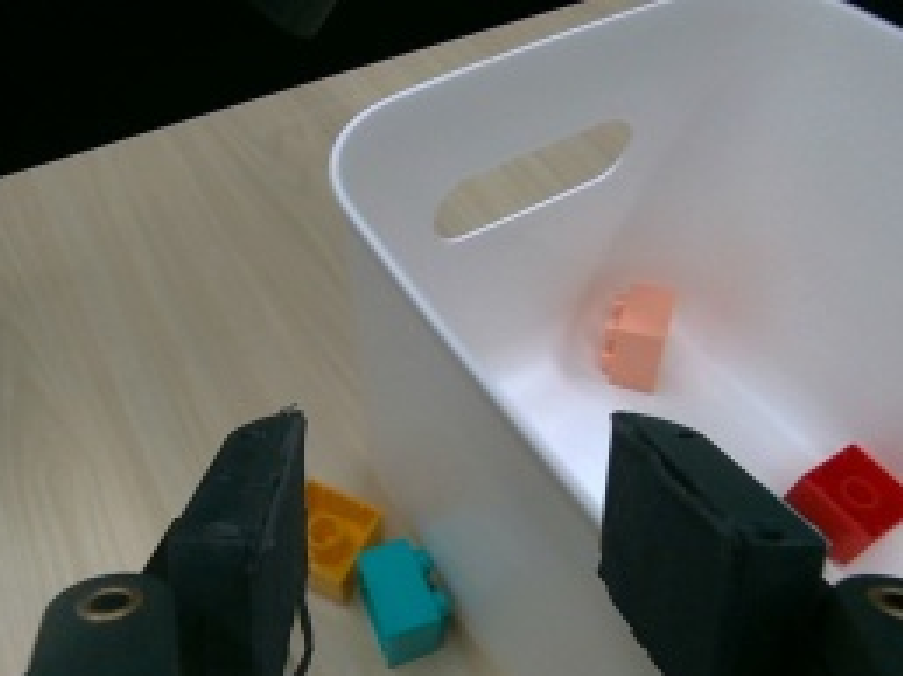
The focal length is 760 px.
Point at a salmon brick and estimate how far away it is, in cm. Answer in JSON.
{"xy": [642, 334], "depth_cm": 30.5}
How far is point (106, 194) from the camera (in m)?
0.417
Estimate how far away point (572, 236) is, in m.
0.297
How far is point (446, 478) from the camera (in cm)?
21.1
